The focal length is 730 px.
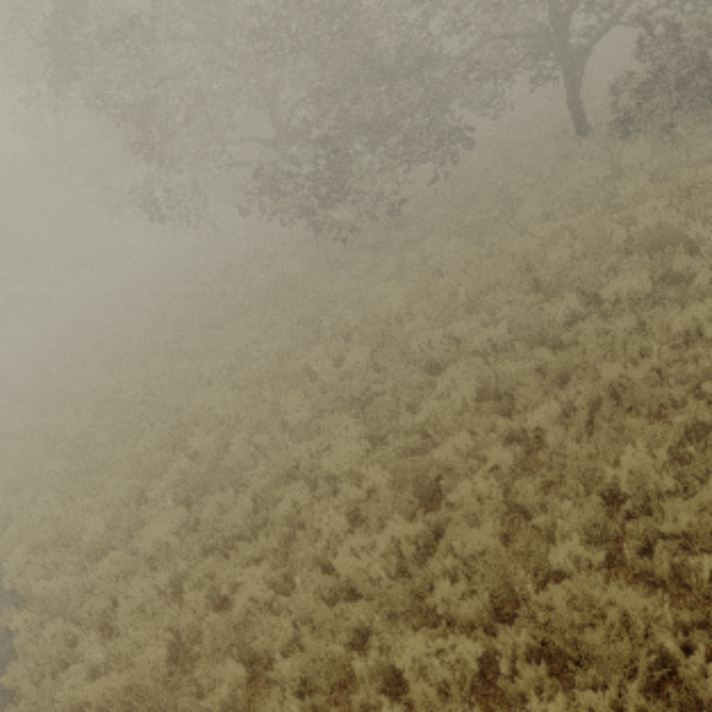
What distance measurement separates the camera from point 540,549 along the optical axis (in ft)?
22.9

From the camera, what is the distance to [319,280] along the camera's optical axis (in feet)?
68.6

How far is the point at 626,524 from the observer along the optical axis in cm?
709

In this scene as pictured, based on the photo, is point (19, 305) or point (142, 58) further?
point (19, 305)

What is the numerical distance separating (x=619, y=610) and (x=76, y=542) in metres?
8.84

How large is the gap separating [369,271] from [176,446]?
321 inches

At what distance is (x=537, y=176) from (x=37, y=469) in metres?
14.3

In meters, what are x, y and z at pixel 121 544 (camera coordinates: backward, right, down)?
(-10.70, -3.66, 2.96)

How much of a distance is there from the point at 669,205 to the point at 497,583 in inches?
402

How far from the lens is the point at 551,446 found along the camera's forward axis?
8798 millimetres

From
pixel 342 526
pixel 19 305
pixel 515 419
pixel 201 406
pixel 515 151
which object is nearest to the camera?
pixel 342 526

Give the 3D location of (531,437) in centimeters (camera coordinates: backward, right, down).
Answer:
(-929, 200, 103)

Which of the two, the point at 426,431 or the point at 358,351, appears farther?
the point at 358,351

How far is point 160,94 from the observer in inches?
867

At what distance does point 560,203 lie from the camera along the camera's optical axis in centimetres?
1736

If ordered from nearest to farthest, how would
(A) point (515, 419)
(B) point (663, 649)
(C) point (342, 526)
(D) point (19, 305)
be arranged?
(B) point (663, 649) → (C) point (342, 526) → (A) point (515, 419) → (D) point (19, 305)

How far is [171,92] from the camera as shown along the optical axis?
21.6 meters

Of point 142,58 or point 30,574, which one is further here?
point 142,58

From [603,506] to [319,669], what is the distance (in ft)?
10.7

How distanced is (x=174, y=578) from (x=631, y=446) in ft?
18.9

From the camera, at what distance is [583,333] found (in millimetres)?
11360

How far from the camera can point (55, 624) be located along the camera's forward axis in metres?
9.00

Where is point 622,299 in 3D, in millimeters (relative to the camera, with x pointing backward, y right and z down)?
(-11588, 3664, -744)
